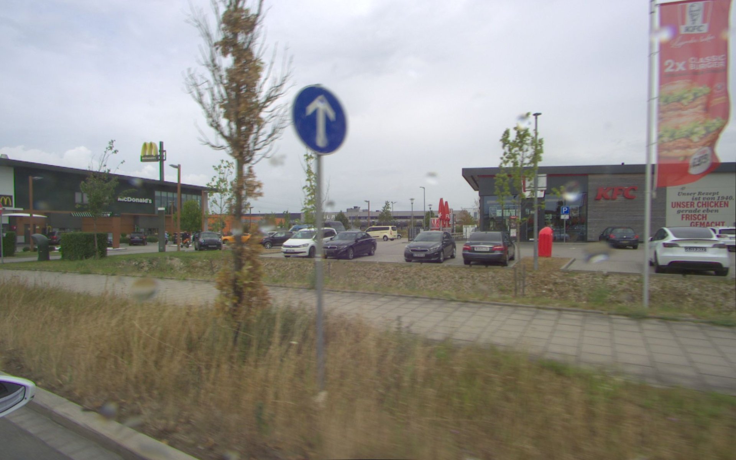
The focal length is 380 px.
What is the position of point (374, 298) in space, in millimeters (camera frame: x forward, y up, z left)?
(7959, -1251, -132)

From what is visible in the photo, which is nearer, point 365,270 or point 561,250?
point 365,270

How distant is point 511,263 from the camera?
1773cm

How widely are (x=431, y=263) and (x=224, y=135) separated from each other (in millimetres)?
14481

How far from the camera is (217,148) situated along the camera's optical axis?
4.12 meters

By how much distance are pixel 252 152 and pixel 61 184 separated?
5850 cm

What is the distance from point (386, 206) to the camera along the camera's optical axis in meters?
65.4

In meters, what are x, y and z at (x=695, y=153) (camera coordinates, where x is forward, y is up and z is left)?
(8.31, 1.77, -7.22)

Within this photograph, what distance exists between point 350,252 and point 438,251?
16.0 ft

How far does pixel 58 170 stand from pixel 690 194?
6574cm

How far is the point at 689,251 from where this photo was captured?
1234 cm

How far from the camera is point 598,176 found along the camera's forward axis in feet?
102

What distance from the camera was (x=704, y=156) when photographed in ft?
27.5

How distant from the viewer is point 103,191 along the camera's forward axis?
774 inches

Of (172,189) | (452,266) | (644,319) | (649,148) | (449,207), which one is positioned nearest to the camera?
(644,319)

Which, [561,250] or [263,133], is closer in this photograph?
[263,133]

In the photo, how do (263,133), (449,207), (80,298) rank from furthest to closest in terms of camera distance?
1. (449,207)
2. (80,298)
3. (263,133)

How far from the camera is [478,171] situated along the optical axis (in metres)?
34.2

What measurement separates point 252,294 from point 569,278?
12616 mm

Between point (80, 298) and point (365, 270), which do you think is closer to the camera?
point (80, 298)

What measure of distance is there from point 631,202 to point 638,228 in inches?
82.6

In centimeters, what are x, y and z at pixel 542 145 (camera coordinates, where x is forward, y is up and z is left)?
(1044, 243, -482)

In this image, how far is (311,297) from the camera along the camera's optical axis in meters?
8.33
